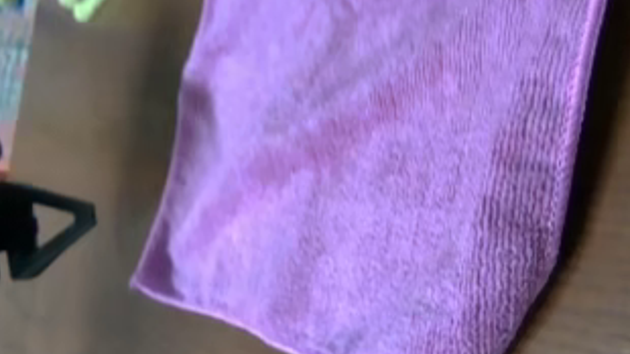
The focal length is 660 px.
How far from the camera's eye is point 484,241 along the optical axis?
7.03 inches

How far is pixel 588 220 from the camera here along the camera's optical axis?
0.578ft

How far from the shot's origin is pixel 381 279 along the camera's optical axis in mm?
240

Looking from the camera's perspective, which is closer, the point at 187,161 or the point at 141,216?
the point at 187,161

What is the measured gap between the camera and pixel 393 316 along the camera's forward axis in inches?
8.49

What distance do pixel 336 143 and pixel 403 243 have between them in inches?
2.33

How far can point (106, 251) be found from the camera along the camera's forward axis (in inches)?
21.11

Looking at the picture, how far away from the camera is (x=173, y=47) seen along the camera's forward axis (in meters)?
0.484

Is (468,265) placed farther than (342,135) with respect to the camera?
No

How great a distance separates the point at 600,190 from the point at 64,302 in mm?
554

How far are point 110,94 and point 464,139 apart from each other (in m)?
0.453

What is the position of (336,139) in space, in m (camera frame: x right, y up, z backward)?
(0.009, 0.015, -0.272)

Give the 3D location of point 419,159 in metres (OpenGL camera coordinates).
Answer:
(0.037, 0.006, -0.233)

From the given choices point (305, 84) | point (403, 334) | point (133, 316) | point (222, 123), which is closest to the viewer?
point (403, 334)

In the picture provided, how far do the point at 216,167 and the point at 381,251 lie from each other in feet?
0.508

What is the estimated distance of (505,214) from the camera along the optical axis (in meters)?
0.178

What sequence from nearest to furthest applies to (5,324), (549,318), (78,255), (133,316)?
(549,318) < (133,316) < (78,255) < (5,324)

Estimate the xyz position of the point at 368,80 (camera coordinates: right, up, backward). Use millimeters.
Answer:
(21, 36, -254)

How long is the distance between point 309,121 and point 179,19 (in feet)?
0.801

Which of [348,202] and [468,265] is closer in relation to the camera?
[468,265]

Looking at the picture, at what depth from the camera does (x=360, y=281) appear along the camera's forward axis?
0.250 meters

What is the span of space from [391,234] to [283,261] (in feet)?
0.221

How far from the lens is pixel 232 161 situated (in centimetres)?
33.6
